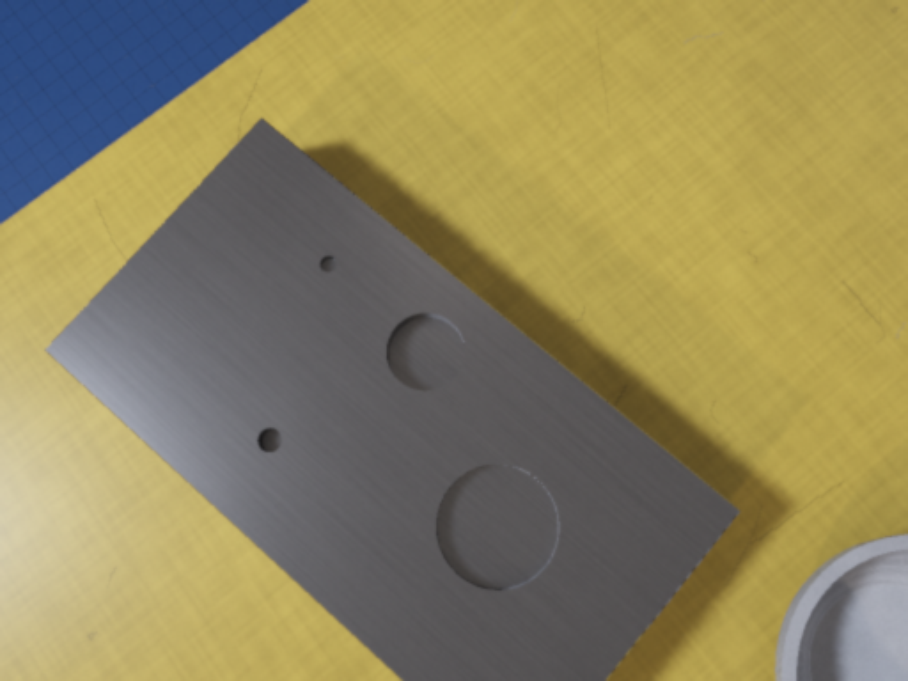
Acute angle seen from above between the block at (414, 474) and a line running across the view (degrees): 41
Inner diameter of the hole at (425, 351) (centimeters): 3
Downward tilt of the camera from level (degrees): 79
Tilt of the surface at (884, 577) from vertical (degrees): 49
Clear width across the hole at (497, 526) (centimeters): 4
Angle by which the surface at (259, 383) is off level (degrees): 0
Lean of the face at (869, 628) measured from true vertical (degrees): 90
